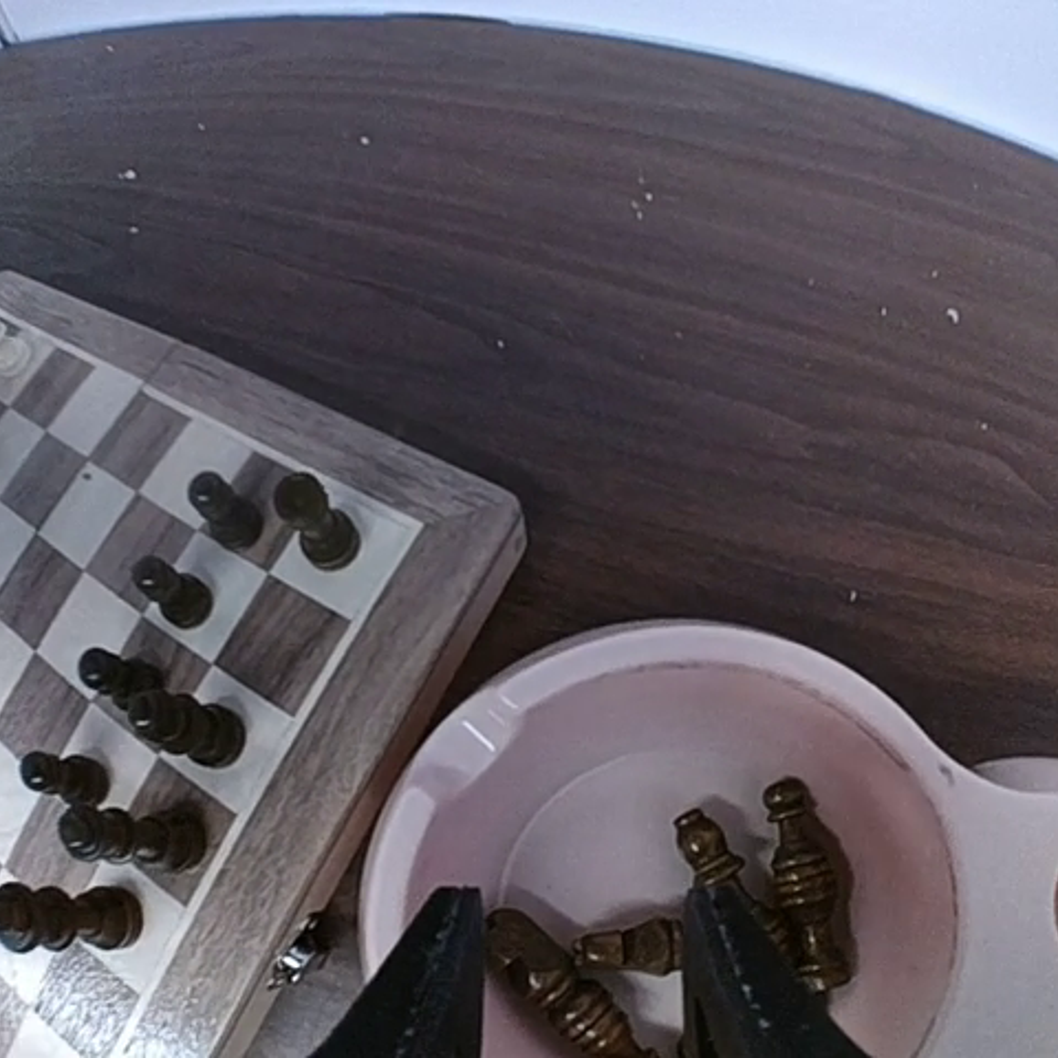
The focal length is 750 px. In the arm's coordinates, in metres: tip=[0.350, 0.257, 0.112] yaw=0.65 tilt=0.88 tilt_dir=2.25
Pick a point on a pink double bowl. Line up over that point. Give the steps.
Pink double bowl: at (1023, 913)
Spot straight below the gripper: (598, 897)
Gap right in the image ≈ 0.098 m
Gap up in the image ≈ -0.013 m
Image right, in the arm's axes = (cos(yaw), sin(yaw)) = (cos(0.65), sin(0.65)) = (0.796, 0.605)
Image up, in the arm's axes = (-sin(yaw), cos(yaw)) = (-0.605, 0.796)
Move = gap right × image right + gap up × image up = 0.098 × (0.796, 0.605) + (-0.013) × (-0.605, 0.796) = (0.086, 0.049) m
Target = tip + move = (0.350, 0.257) + (0.086, 0.049) = (0.436, 0.306) m
Length of the move = √(0.086² + 0.049²) = 0.099 m
Lined up before moving (within 0.02 m)? 0.099 ≥ 0.02, so no
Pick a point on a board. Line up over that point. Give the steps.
Board: at (67, 483)
Spot straight below the gripper: (598, 897)
Gap right in the image ≈ -0.176 m
Gap up in the image ≈ 0.117 m
Image right, in the arm's axes = (cos(yaw), sin(yaw)) = (cos(0.65), sin(0.65)) = (0.796, 0.605)
Image up, in the arm's axes = (-sin(yaw), cos(yaw)) = (-0.605, 0.796)
Move = gap right × image right + gap up × image up = -0.176 × (0.796, 0.605) + 0.117 × (-0.605, 0.796) = (-0.211, -0.013) m
Target = tip + move = (0.350, 0.257) + (-0.211, -0.013) = (0.139, 0.244) m
Length of the move = √((-0.211)² + (-0.013)²) = 0.211 m
Lined up before moving (within 0.02 m)? 0.211 ≥ 0.02, so no
